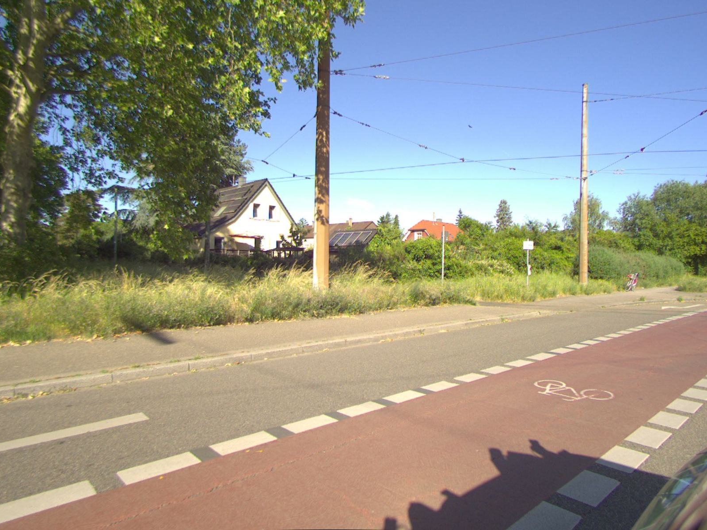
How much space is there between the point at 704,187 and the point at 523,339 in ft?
170

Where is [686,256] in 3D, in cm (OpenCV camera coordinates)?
(3110, -79, 4241)

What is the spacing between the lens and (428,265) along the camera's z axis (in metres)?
22.0

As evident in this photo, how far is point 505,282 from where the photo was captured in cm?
2136

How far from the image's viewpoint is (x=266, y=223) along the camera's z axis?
129 ft

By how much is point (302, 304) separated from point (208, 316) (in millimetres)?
2406

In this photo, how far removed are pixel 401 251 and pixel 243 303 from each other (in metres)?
13.4

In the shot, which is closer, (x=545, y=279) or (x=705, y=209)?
(x=545, y=279)

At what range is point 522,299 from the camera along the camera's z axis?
1822cm

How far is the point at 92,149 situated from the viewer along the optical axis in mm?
14922

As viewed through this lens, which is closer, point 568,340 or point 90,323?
point 90,323

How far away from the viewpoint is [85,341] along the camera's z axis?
6.91 m

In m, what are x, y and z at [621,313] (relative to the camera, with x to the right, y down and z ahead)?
(8.29, 1.43, 13.97)

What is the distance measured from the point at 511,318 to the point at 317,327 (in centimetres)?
596

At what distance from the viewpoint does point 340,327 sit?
927 centimetres

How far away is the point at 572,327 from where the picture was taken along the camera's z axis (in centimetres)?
1081

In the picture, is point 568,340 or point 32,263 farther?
point 32,263

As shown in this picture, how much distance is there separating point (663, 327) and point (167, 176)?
13.3 meters

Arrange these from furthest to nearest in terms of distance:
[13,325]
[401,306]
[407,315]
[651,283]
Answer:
[651,283]
[401,306]
[407,315]
[13,325]

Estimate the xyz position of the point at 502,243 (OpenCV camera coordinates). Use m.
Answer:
(9.48, -1.36, 28.53)

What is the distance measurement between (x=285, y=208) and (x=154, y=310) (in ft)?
109

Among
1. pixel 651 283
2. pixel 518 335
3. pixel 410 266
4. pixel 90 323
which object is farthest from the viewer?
pixel 651 283

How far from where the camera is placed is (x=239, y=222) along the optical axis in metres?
37.3
